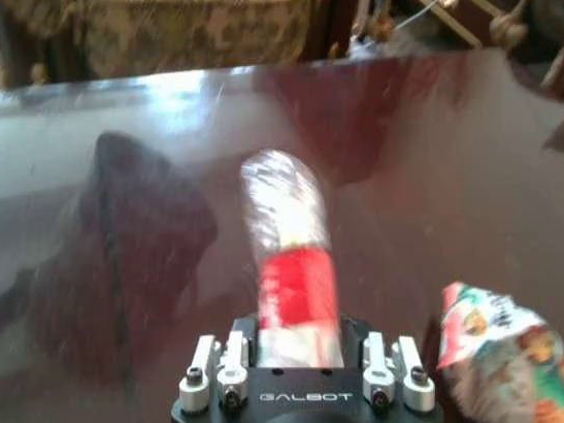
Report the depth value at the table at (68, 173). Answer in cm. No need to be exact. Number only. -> 28
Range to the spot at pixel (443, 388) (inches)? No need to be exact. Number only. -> 9
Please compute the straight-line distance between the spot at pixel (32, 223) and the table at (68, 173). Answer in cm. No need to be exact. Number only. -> 5
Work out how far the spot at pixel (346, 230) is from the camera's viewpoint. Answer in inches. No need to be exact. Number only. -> 12
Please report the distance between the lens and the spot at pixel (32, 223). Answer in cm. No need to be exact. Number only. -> 25
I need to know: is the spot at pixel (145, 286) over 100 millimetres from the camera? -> yes
